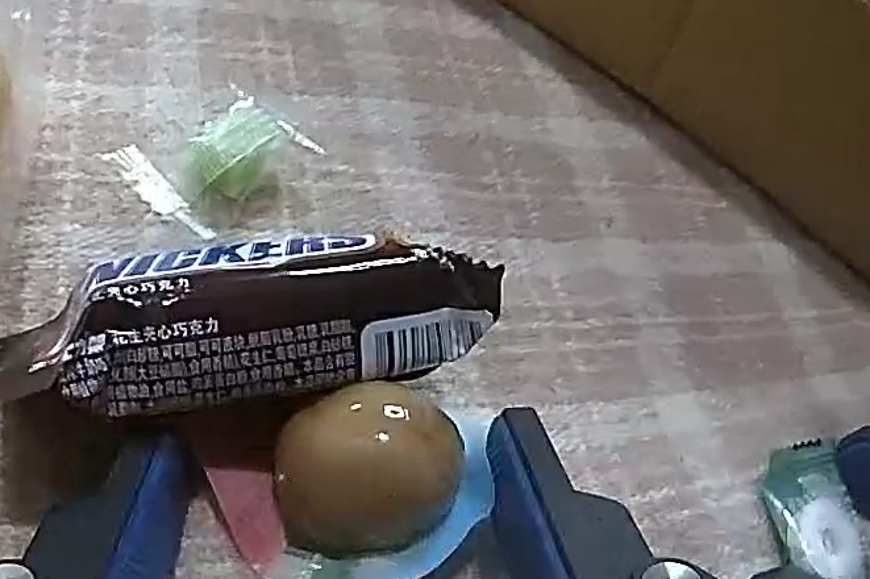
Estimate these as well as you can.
Operator: Is the brown egg-shaped snack less than 0.51 inches wide?
A: Yes
B: No
Robot: B: No
Operator: Is the brown egg-shaped snack on the right-hand or left-hand side of the cardboard box at column 796, row 13 in this picture?
A: left
B: right
Robot: A: left
Operator: To place the cardboard box at column 796, row 13 at the brown egg-shaped snack, would a person move it down or up in the picture?
A: up
B: down
Robot: B: down
